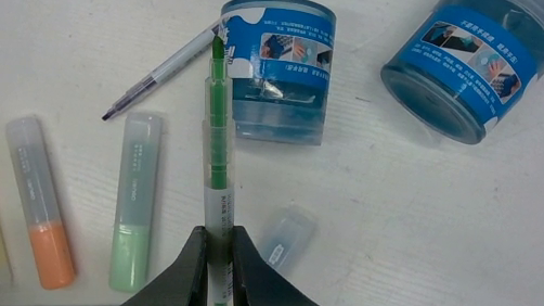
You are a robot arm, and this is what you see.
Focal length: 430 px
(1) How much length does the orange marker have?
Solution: End to end, the orange marker spans about 0.117 m.
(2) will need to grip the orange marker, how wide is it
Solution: The width of the orange marker is 0.022 m.
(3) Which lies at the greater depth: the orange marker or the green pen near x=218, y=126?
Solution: Measured from the camera, the farther of the orange marker and the green pen near x=218, y=126 is the orange marker.
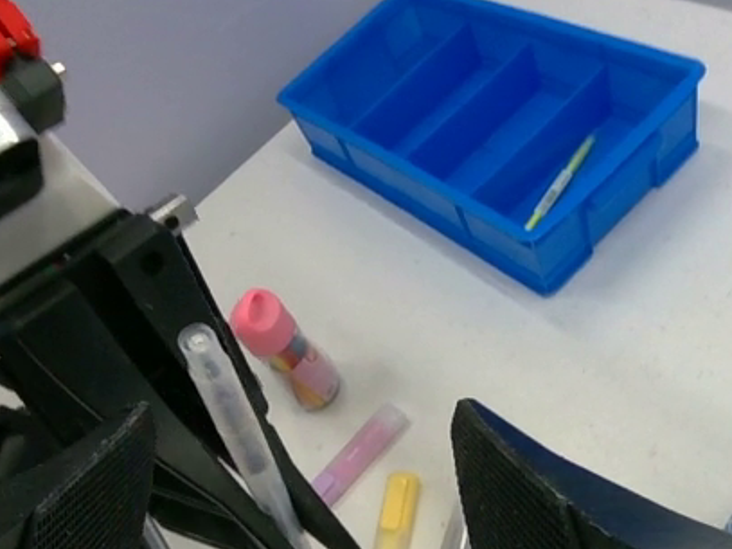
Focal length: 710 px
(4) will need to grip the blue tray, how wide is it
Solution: The width of the blue tray is 0.205 m.
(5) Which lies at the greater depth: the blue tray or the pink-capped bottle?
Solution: Measured from the camera, the farther of the blue tray and the pink-capped bottle is the blue tray.
